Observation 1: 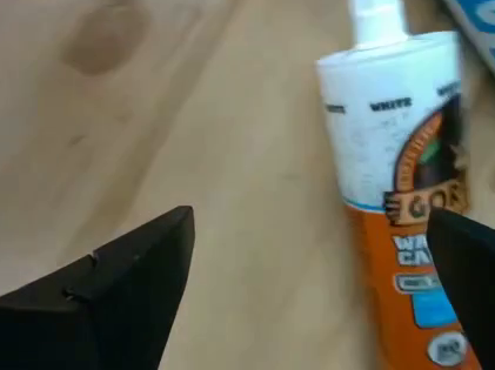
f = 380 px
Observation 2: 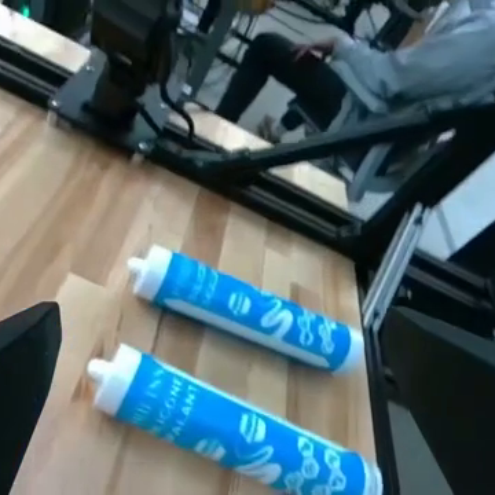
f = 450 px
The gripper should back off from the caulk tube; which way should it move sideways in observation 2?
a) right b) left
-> a) right
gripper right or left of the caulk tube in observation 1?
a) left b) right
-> a) left
